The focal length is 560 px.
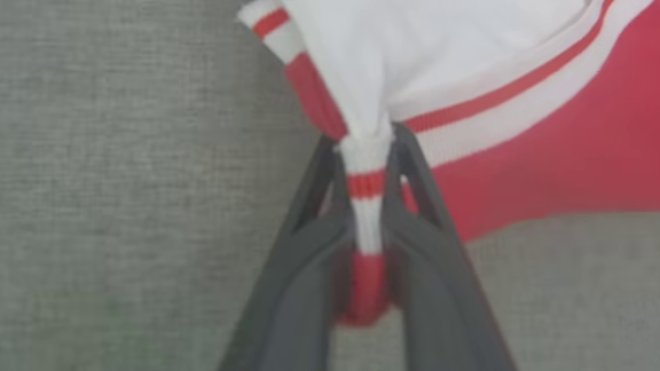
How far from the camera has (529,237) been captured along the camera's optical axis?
0.677 ft

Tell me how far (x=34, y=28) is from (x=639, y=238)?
229 millimetres

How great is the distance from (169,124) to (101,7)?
4.5 cm

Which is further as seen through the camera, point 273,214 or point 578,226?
point 578,226

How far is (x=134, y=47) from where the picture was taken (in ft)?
0.602

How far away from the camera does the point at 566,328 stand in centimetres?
20.4

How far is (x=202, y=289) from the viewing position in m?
0.176

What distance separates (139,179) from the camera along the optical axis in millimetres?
176

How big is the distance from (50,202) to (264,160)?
0.199 ft

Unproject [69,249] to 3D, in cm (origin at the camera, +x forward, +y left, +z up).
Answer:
(16.9, 7.2, -1.7)

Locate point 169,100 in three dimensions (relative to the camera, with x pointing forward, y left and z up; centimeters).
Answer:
(18.2, 5.1, 2.8)

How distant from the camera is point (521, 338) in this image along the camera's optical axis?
20.0 cm

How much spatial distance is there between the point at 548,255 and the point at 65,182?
16.2cm

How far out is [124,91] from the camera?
0.589 feet

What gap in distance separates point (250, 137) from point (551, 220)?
0.116 m

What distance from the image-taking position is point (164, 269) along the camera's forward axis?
174 millimetres

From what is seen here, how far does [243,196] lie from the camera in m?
0.182

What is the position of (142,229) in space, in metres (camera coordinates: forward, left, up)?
(0.174, 0.054, -0.012)

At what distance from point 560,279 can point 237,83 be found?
136mm
